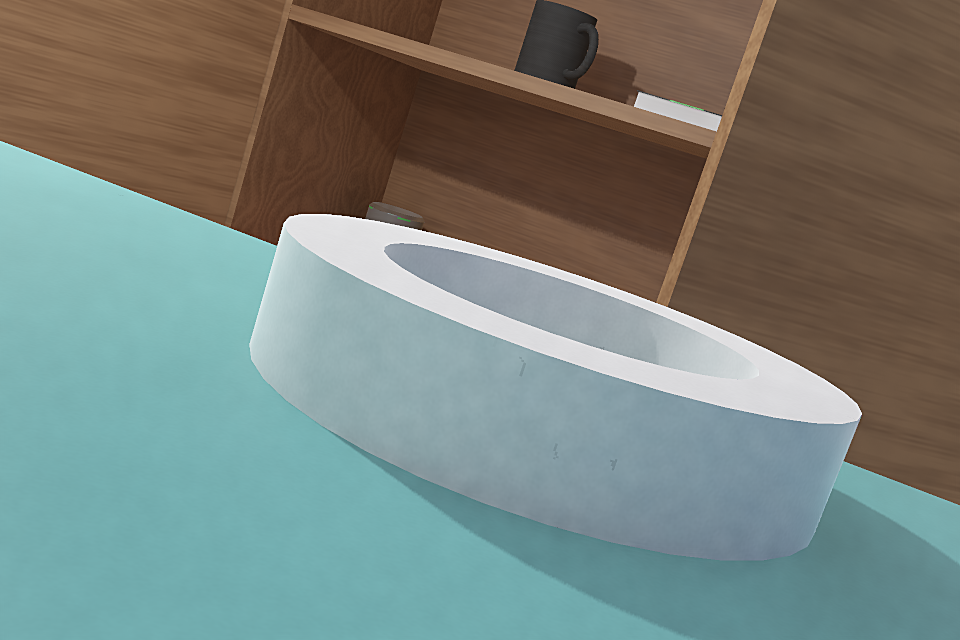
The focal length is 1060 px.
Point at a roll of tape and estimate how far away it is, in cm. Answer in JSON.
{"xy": [549, 392], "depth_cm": 15.2}
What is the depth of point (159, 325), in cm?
19.2
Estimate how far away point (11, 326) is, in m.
0.17
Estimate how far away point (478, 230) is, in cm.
139.9
